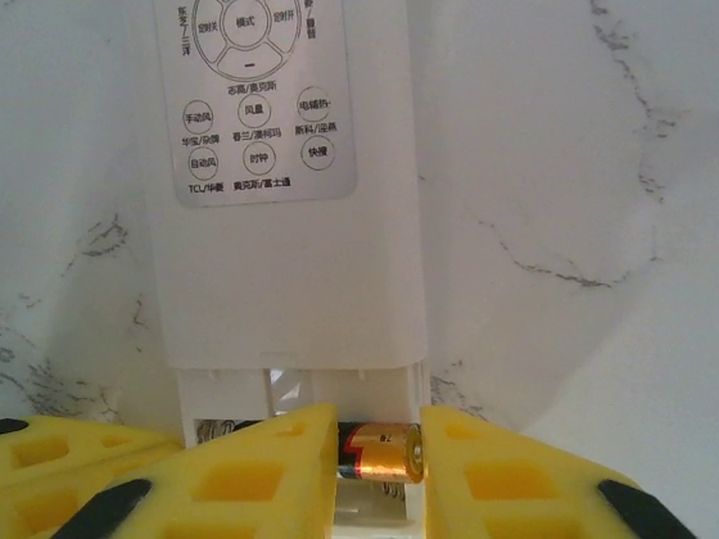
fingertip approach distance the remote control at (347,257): 1.2 centimeters.
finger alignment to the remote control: Left 0.5 centimeters, up 3.0 centimeters.
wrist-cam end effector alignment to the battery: Right 0.1 centimeters, down 0.3 centimeters.
